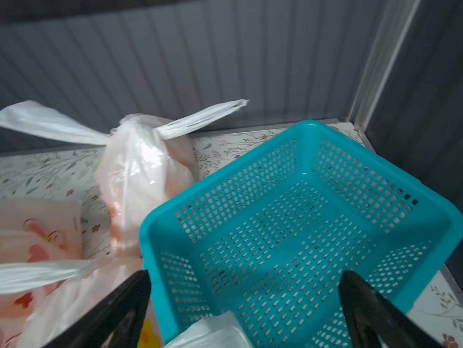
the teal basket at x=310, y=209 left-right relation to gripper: Right.
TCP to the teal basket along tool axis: 24.0cm.
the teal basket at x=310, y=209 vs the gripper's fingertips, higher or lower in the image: Higher.
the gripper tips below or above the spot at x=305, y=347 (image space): Above.
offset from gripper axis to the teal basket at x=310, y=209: 11.9cm to the right, then 13.9cm down.
